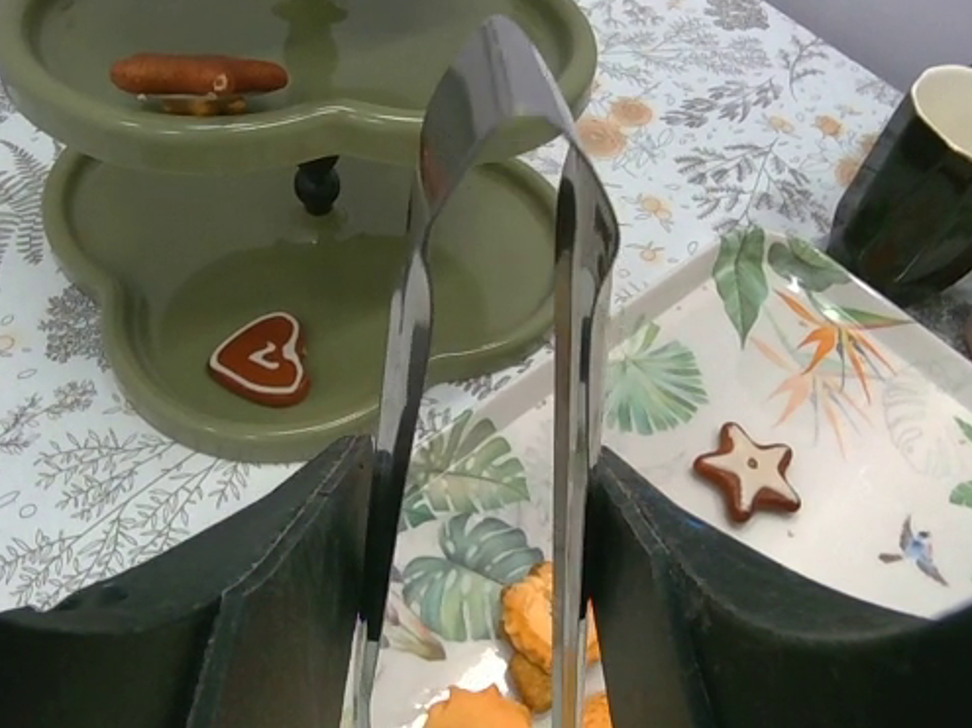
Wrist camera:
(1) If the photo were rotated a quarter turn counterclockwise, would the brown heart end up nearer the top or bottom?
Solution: Bottom
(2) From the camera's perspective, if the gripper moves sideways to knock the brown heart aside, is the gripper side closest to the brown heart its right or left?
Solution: Left
